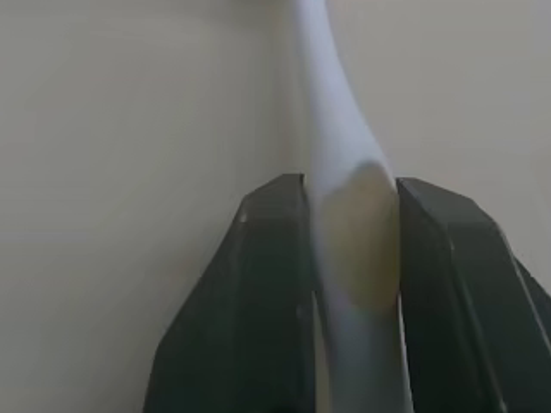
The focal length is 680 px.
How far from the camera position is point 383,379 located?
8.3 centimetres

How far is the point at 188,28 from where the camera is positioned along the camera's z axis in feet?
0.383

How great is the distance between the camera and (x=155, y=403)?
0.062 meters

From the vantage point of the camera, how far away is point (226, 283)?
0.069 metres

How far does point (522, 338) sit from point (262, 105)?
63mm

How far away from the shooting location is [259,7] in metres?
0.120

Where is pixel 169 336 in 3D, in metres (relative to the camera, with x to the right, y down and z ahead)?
(-0.010, 0.012, 0.067)

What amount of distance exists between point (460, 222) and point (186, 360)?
1.25 inches

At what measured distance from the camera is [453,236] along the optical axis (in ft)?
0.234

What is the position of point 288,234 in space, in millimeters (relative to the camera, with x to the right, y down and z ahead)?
(1, 3, 72)

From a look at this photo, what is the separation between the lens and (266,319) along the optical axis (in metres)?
0.064

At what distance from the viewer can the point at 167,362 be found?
0.212 ft

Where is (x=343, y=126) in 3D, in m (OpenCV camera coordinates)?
(0.010, -0.012, 0.097)

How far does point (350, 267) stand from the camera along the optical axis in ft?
0.281
